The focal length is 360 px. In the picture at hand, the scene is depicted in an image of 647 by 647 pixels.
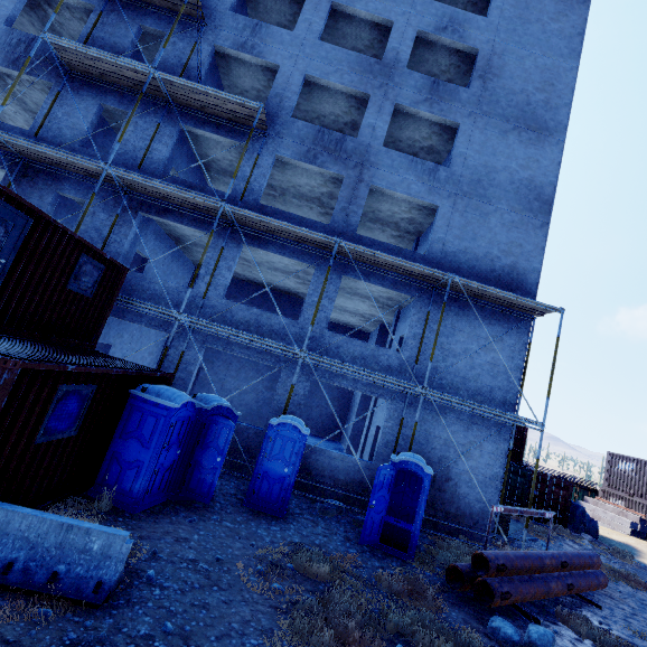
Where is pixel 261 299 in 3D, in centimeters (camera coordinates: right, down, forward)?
(-367, -144, 2135)

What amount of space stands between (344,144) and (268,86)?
580 centimetres

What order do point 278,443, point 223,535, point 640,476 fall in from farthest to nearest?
point 640,476, point 278,443, point 223,535

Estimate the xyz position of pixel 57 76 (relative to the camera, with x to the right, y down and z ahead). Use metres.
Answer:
(-10.51, -9.78, 14.23)

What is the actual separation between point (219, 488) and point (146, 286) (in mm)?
7508

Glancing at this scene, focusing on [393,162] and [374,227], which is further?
[374,227]

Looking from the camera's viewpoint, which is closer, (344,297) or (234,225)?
(234,225)

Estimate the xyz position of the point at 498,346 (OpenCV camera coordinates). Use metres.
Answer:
(6.65, 0.87, 13.47)

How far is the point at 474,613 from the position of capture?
735 cm

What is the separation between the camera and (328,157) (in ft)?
47.1

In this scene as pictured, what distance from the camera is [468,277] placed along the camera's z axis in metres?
13.9

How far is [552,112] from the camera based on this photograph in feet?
50.5

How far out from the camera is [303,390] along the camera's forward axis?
12.8m

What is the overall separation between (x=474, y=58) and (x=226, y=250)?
14.9 m

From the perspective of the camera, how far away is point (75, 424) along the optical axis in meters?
6.58

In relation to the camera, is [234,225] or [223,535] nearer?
[223,535]

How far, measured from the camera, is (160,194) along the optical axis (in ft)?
42.1

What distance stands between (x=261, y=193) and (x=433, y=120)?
819 centimetres

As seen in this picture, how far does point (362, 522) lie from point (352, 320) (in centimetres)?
1415

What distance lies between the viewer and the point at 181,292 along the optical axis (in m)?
13.1

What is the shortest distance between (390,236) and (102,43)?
15.0 meters

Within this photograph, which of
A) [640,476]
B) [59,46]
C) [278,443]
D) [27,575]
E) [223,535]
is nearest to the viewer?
[27,575]

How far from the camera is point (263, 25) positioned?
599 inches
